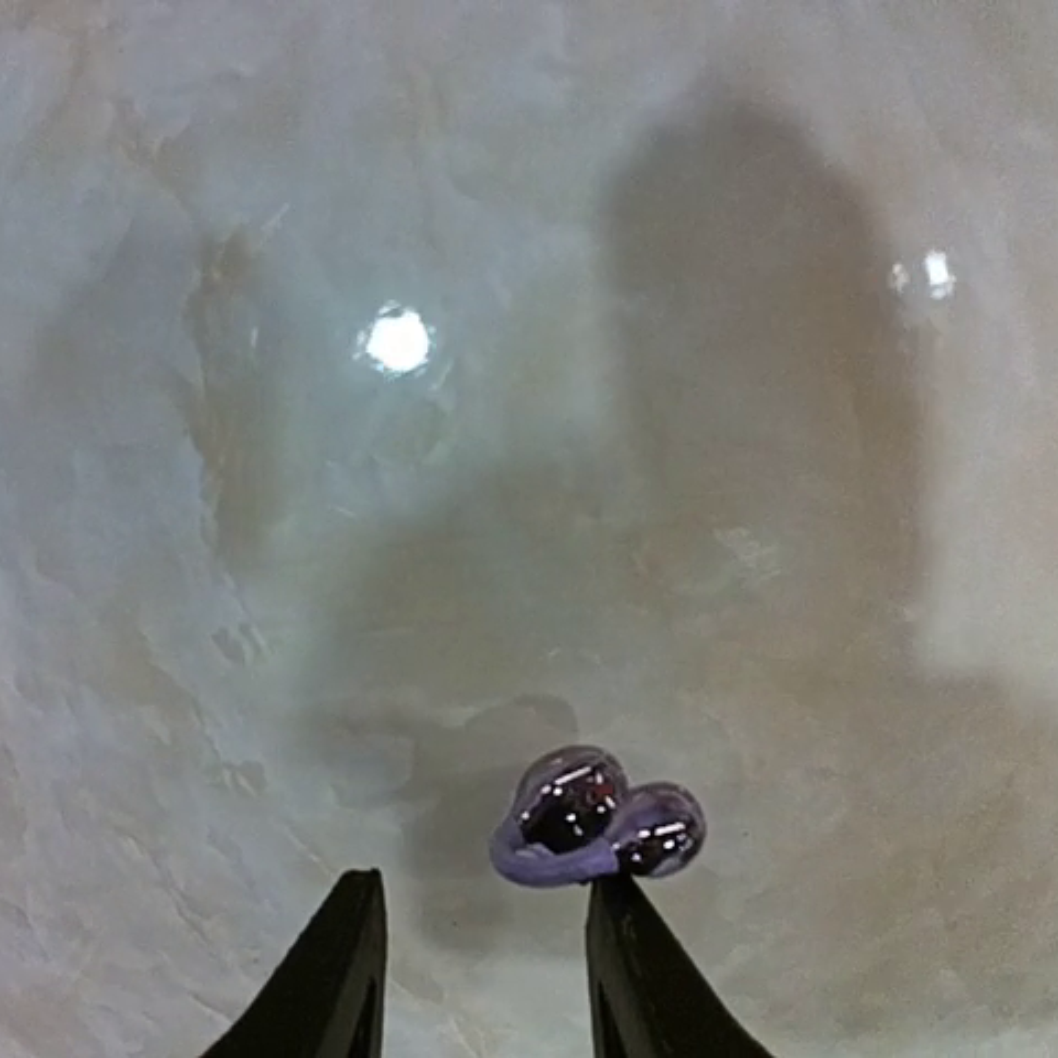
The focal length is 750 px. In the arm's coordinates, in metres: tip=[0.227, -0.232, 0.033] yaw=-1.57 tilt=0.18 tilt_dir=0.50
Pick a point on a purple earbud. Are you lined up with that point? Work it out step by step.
Purple earbud: pixel (580, 825)
Where the gripper would land: (503, 772)
Offset right in the image ≈ 0.012 m
Offset up in the image ≈ 0.011 m (as if seen from straight overhead; perspective puts the point's pixel below the landing spot)
Image right, in the arm's axes = (cos(yaw), sin(yaw)) = (cos(-1.57), sin(-1.57)) = (0.001, -1.000)
Image up, in the arm's axes = (-sin(yaw), cos(yaw)) = (1.000, 0.001)
Move = offset right × image right + offset up × image up = 0.012 × (0.001, -1.000) + 0.011 × (1.000, 0.001) = (0.011, -0.012) m
Target = tip + move = (0.227, -0.232) + (0.011, -0.012) = (0.238, -0.244) m
Distance to move = √(0.011² + (-0.012)²) = 0.016 m
Lined up (within 0.02 m)? 0.016 < 0.02, so yes
